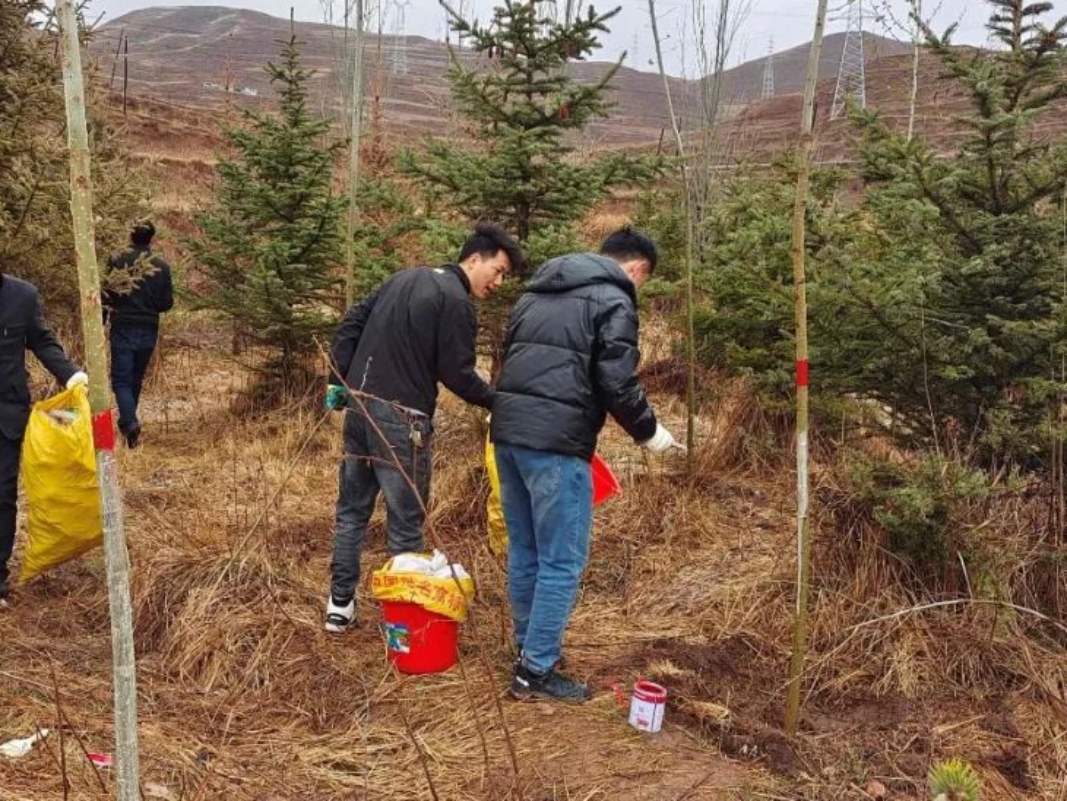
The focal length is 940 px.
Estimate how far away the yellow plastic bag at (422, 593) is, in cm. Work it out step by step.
Opposite edges: (373, 572), (473, 598)
True span ≈ 39.0 cm
Span in the image = √((473 − 373)² + (598 − 572)²) = 103 px
Depth = focal length × true span ÷ span in the image = 940 × 39.0 ÷ 103 = 355.9 cm
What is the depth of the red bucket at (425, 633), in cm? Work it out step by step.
Opposite edges: (385, 638), (459, 638)
True span ≈ 28.8 cm
Span in the image = 459 − 385 = 74 px
Depth = focal length × true span ÷ span in the image = 940 × 28.8 ÷ 74 = 365.8 cm
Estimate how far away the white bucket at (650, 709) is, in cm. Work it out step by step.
Opposite edges: (646, 680), (647, 733)
True span ≈ 18.4 cm
Span in the image = √((647 − 646)² + (733 − 680)²) = 53 px
Depth = focal length × true span ÷ span in the image = 940 × 18.4 ÷ 53 = 326.3 cm
